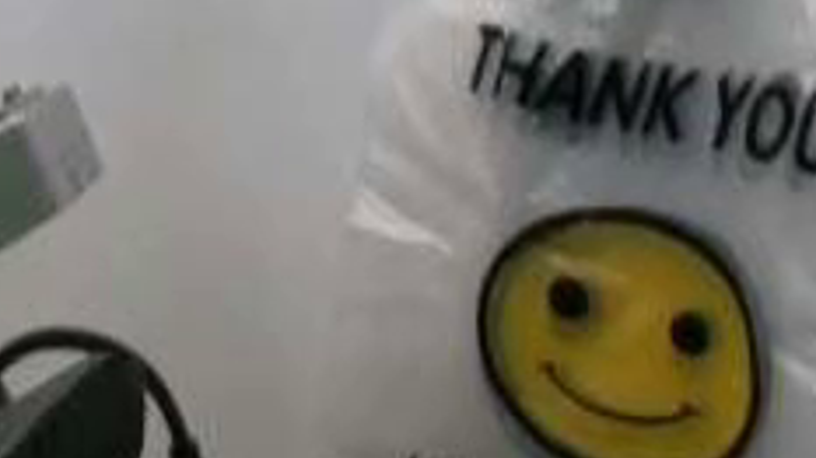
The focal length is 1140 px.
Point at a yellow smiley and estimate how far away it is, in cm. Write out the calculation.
Pixel: (618, 323)
Opposite edges: (481, 349), (758, 349)
Apparent span = 758 - 481 = 277 px
True span ≈ 12.4 cm
Depth = focal length · true span / apparent span = 1140 · 12.4 / 277 = 51.0 cm
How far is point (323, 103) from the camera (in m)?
0.604
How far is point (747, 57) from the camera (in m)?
0.455
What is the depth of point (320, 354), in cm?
61.4
